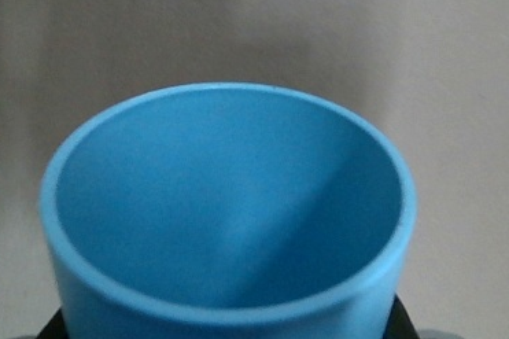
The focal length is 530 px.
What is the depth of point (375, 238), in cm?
12.5
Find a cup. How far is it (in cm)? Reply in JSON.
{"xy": [229, 221], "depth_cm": 15.0}
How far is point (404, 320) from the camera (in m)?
0.127
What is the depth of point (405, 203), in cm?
10.8
